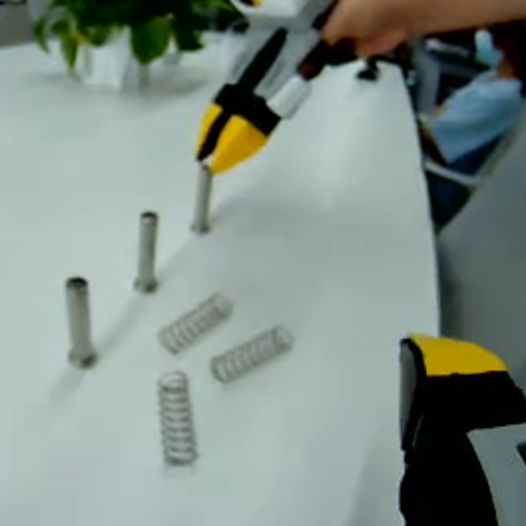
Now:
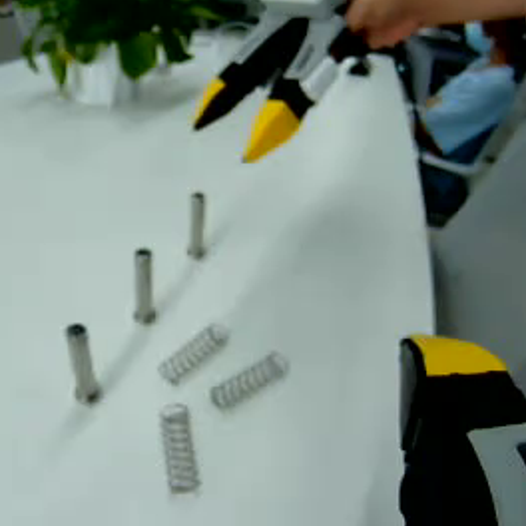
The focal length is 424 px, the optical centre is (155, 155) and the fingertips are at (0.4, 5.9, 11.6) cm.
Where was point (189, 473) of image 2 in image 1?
[186, 445]
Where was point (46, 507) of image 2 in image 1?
[33, 472]
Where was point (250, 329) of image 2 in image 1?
[253, 302]
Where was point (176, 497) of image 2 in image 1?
[171, 469]
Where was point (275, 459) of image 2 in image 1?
[277, 435]
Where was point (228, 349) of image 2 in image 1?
[230, 321]
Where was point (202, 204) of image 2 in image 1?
[209, 181]
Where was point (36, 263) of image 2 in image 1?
[36, 228]
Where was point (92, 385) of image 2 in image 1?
[88, 349]
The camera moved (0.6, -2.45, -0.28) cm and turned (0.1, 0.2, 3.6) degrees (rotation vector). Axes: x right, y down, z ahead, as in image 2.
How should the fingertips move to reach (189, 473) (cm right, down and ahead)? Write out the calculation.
Match in image 1: (186, 445)
Lens distortion: too large to triangulate
Depth ≈ 17.3 cm
Right of the camera ≈ 1.7 cm
Down from the camera ≈ 16.4 cm
Offset = (right, down, depth) − fingertips = (1.7, 16.4, 17.3) − (0.4, 5.9, 11.6) = (1.3, 10.5, 5.7) cm
If I closed now, would that point be between the fingertips? no
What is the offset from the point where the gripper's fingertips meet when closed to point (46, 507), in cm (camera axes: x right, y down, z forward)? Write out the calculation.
Match in image 1: (33, 472)
Lens distortion: too large to triangulate
Depth ≈ 15.0 cm
Right of the camera ≈ -5.4 cm
Down from the camera ≈ 17.4 cm
Offset = (right, down, depth) − fingertips = (-5.4, 17.4, 15.0) − (0.4, 5.9, 11.6) = (-5.8, 11.5, 3.4) cm
If I closed now, would that point be between the fingertips? no
